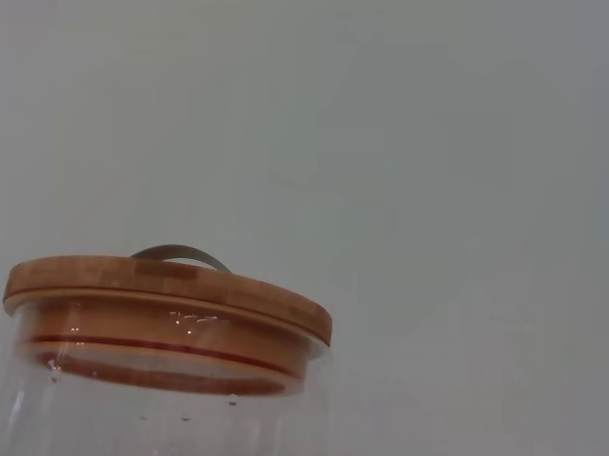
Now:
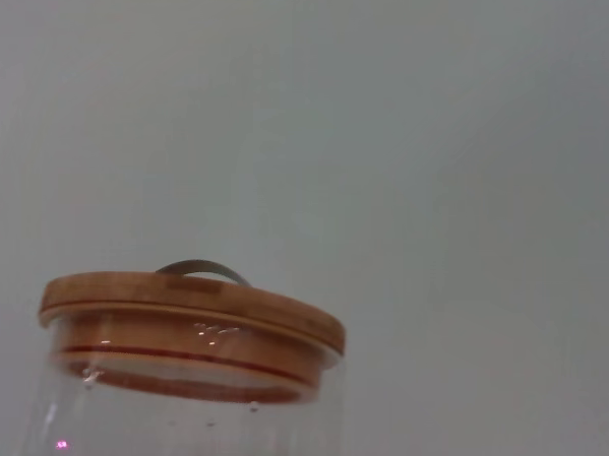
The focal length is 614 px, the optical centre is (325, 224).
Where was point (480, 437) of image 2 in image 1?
[471, 428]
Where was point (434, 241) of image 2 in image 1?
[425, 226]
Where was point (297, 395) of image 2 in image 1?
[280, 387]
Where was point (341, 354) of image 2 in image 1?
[327, 344]
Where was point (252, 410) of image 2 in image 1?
[231, 403]
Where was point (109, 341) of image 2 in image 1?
[77, 330]
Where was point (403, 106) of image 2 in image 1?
[393, 86]
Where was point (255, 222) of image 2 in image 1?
[239, 207]
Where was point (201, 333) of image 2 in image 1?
[177, 322]
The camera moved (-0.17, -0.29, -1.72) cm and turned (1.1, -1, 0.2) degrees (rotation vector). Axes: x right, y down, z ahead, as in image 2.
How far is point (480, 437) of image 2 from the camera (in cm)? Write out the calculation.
Same point in image 1: (471, 428)
Lens distortion: small
With the camera's turn undone = (471, 428) rotated by (-1.1, 1, -0.2) degrees = (484, 442)
Disparity in y = 442 - 437 = 5 px, too small to triangulate
Depth: about 40.0 cm
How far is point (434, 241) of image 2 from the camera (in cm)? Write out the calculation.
Same point in image 1: (425, 226)
Lens distortion: small
With the camera's turn undone = (425, 226) rotated by (-1.1, 1, -0.2) degrees = (436, 237)
Disparity in y = 237 - 241 = -4 px, too small to triangulate
Depth: about 45.3 cm
